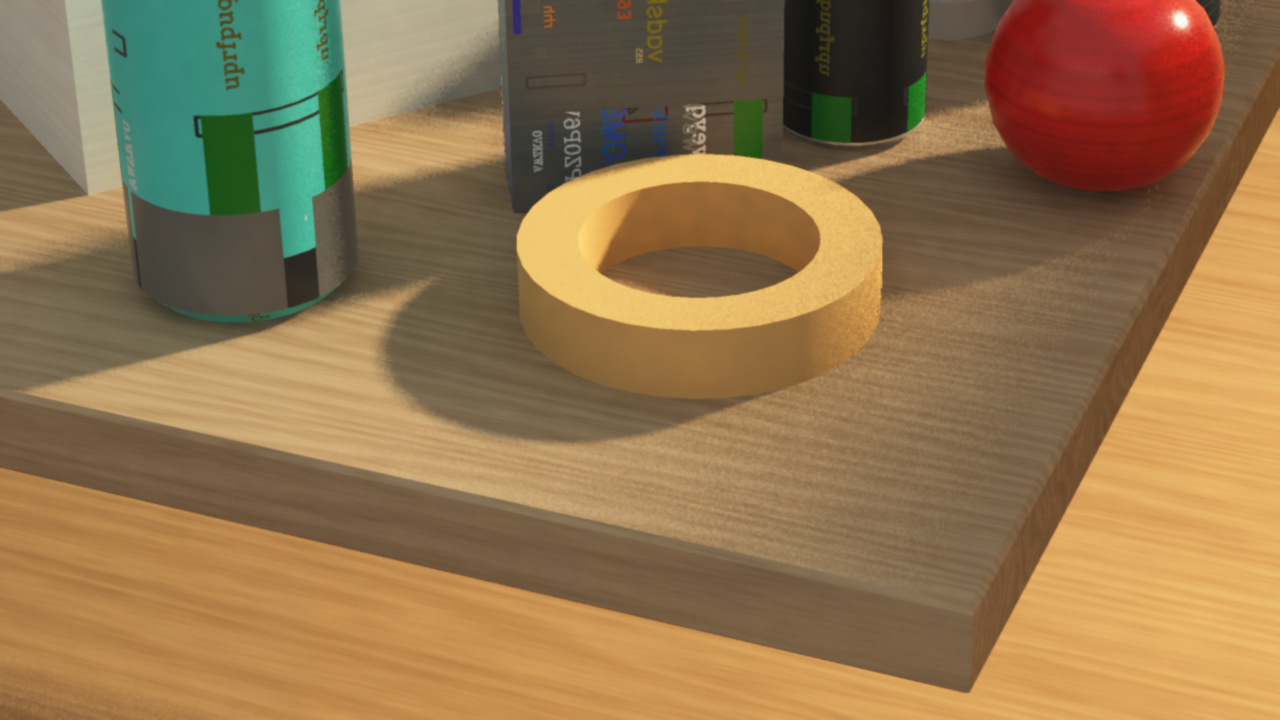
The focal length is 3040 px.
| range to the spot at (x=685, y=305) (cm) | 91.5 |
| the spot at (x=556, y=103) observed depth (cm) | 99.7 |
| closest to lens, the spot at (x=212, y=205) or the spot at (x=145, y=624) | spot at (x=212, y=205) |
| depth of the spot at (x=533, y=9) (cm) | 97.9 |
